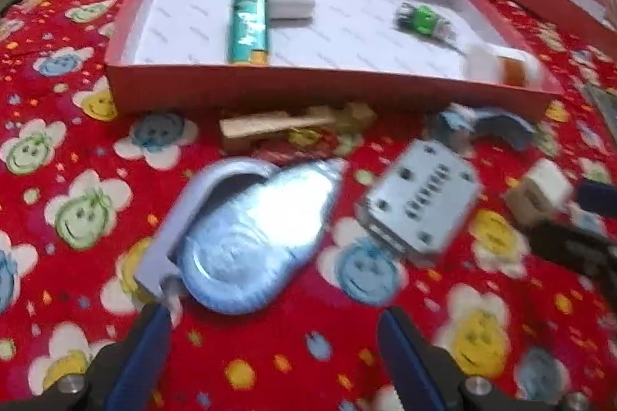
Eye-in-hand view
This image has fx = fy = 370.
From the viewpoint of someone looking back toward the camera, is the white plug left of the blue tape dispenser?
Options: no | yes
yes
Would the centre of the photo get closer to the white plug if the white plug were nudged slightly leftward?
Options: no | yes
yes
